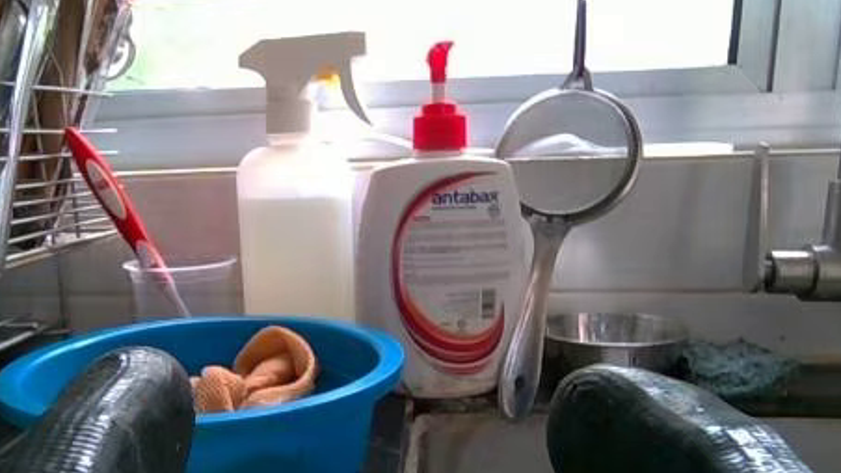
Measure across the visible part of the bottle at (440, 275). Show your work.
Real span ≈ 16.2 cm
Edges: (434, 398), (450, 102)
Apparent span = √((450 - 434)² + (398 - 102)²) = 296 px
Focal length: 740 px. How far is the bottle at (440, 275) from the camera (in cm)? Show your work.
Distance from the camera = focal length · real span / apparent span = 740 · 16.2 / 296 = 40.5 cm
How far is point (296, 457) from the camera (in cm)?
26.0
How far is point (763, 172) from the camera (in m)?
0.415
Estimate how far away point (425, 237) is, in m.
0.397
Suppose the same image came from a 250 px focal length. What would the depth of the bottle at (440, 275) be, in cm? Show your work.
Distance from the camera = focal length · real span / apparent span = 250 · 16.2 / 296 = 13.7 cm
